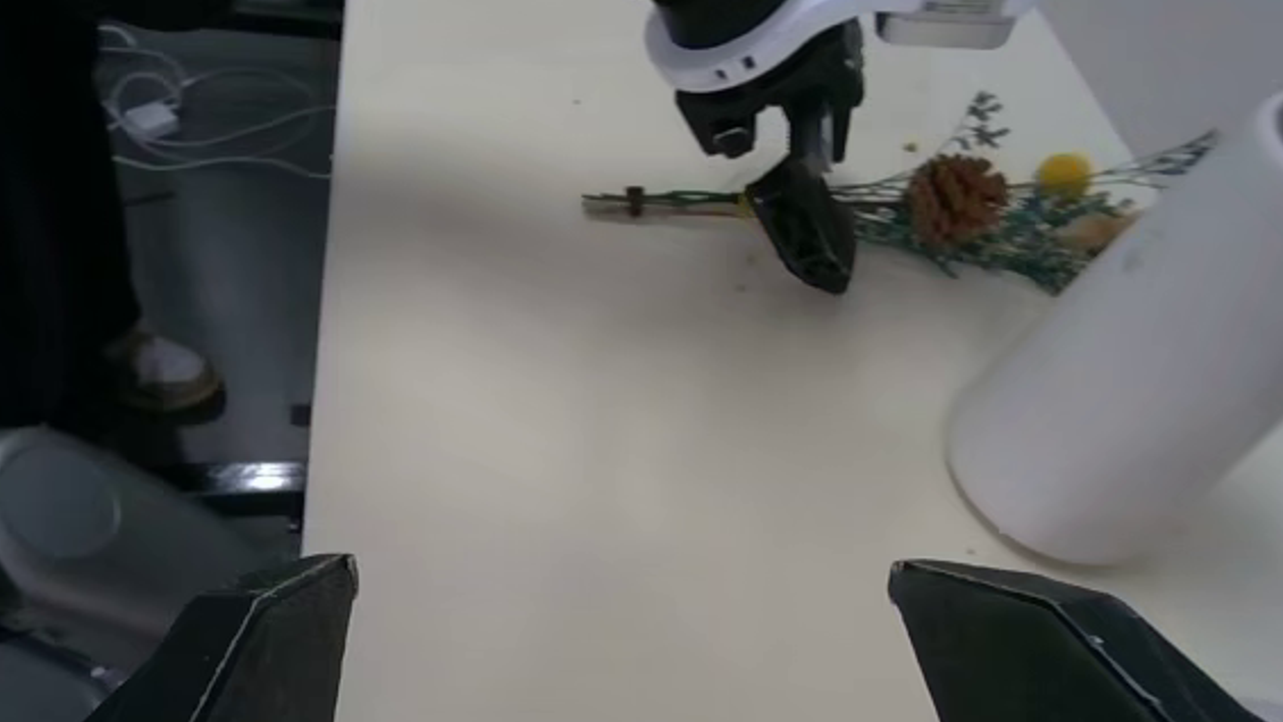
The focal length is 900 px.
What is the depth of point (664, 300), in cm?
37.2
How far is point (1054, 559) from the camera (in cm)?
32.4
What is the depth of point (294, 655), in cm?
8.2
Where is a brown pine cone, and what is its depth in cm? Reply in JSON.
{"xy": [954, 191], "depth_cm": 38.7}
